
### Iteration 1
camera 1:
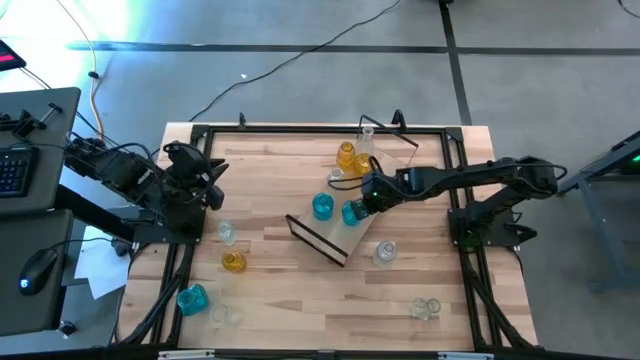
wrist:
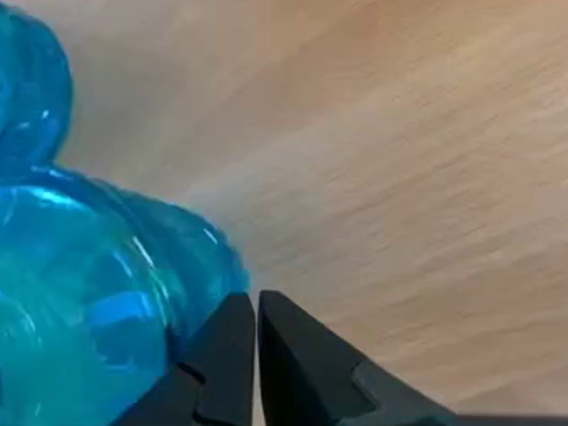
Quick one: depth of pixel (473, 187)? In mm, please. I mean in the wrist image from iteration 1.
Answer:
Around 152mm.

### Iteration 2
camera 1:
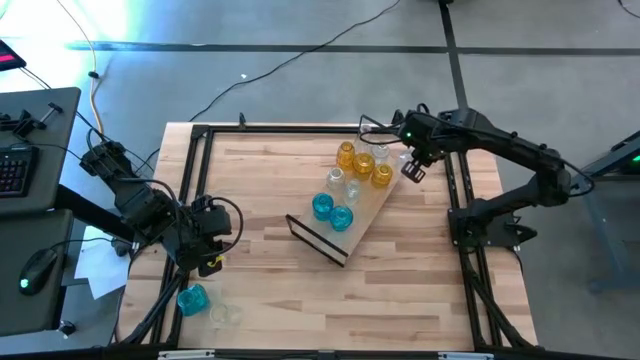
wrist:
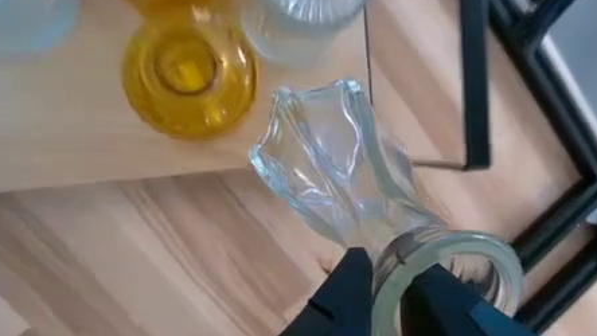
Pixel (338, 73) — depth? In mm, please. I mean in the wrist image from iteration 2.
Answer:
Around 291mm.
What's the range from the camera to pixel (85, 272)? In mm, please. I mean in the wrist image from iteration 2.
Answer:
Around 316mm.

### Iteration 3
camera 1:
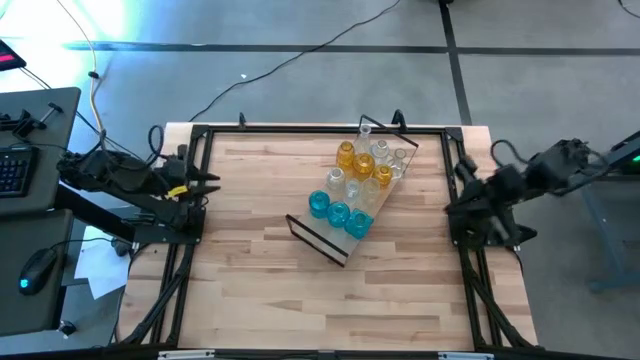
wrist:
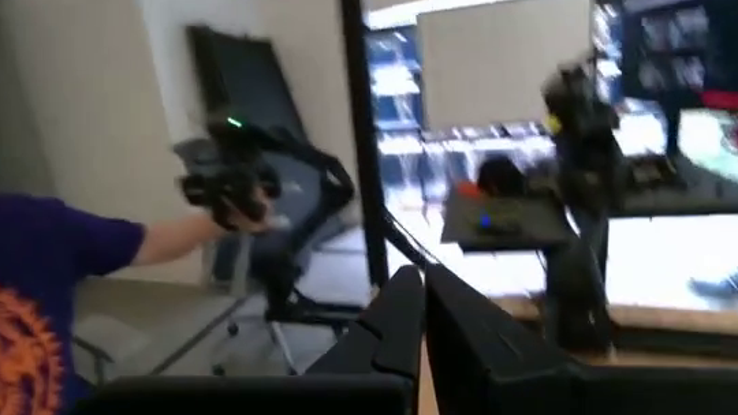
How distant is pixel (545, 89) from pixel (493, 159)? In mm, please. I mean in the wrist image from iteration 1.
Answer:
Around 21mm.
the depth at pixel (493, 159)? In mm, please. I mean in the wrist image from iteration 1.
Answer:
Around 151mm.
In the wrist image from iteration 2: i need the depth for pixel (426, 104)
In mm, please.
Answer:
Around 348mm.
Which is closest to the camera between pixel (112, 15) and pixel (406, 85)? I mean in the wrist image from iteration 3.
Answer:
Pixel (112, 15).
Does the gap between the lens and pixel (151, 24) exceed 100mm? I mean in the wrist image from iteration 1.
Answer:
Yes.
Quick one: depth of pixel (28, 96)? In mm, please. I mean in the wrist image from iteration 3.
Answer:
Around 3178mm.
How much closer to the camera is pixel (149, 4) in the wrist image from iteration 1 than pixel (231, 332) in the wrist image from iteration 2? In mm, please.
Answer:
162mm.
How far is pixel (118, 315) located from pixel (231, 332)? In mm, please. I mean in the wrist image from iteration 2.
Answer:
Around 81mm.
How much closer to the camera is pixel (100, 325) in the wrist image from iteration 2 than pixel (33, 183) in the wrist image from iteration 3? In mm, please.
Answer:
3104mm.
